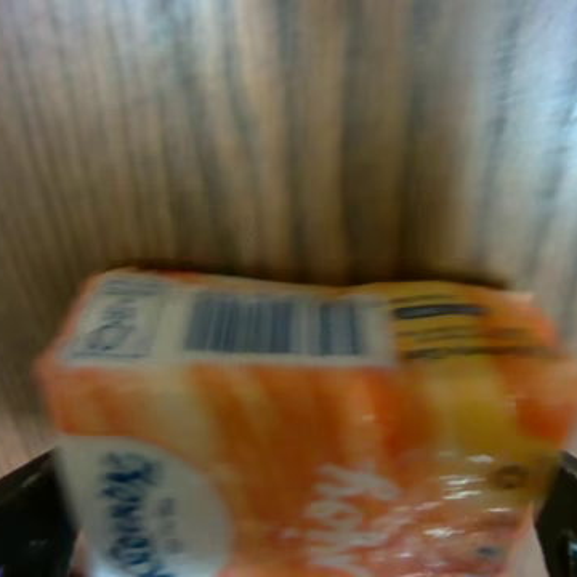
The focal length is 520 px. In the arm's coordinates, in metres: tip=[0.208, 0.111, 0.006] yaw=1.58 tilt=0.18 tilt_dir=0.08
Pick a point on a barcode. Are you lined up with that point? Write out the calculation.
Barcode: at (241, 322)
Where the gripper would land: (305, 476)
Gap right in the image ≈ -0.010 m
Gap up in the image ≈ 0.034 m
Image right, in the arm's axes = (cos(yaw), sin(yaw)) = (cos(1.58), sin(1.58)) = (-0.009, 1.000)
Image up, in the arm's axes = (-sin(yaw), cos(yaw)) = (-1.000, -0.009)
Move = gap right * image right + gap up * image up = -0.010 * (-0.009, 1.000) + 0.034 * (-1.000, -0.009) = (-0.034, -0.010) m
New position = tip + move = (0.208, 0.111) + (-0.034, -0.010) = (0.174, 0.101) m
Distance to move = sqrt((-0.034)^2 + (-0.010)^2) = 0.035 m
Lined up (within 0.02 m)? 0.035 >= 0.02, so no
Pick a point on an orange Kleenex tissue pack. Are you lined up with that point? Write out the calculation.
Orange Kleenex tissue pack: at (316, 430)
Where the gripper would land: (305, 476)
Gap right in the image ≈ 0.001 m
Gap up in the image ≈ 0.026 m
Image right, in the arm's axes = (cos(yaw), sin(yaw)) = (cos(1.58), sin(1.58)) = (-0.009, 1.000)
Image up, in the arm's axes = (-sin(yaw), cos(yaw)) = (-1.000, -0.009)
Move = gap right * image right + gap up * image up = 0.001 * (-0.009, 1.000) + 0.026 * (-1.000, -0.009) = (-0.026, 0.001) m
New position = tip + move = (0.208, 0.111) + (-0.026, 0.001) = (0.182, 0.112) m
Distance to move = sqrt((-0.026)^2 + 0.001^2) = 0.026 m
Lined up (within 0.02 m)? 0.026 >= 0.02, so no
